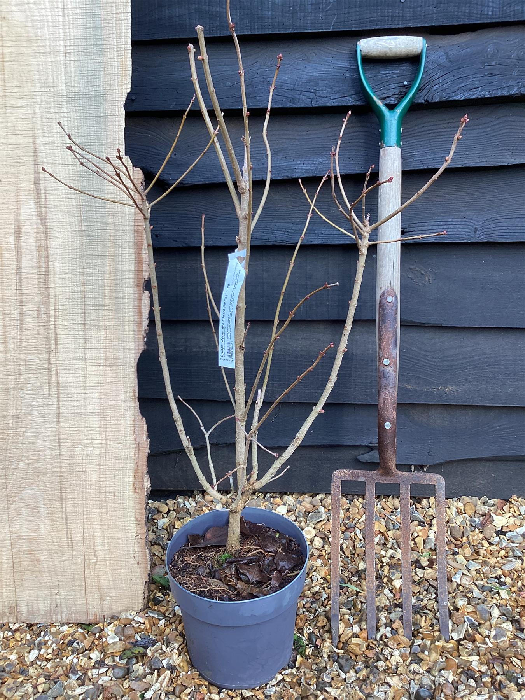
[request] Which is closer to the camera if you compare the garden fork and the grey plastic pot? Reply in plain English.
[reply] Comparing the garden fork and the grey plastic pot, the smaller distance from the camera belongs to the grey plastic pot.
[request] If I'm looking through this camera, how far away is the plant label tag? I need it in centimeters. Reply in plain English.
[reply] The camera's distance to the plant label tag comes out to 92.7 centimetres.
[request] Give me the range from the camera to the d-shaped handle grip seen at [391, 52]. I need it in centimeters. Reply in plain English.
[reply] In camera coordinates, the d-shaped handle grip seen at [391, 52] has a depth of 110.7 centimetres.
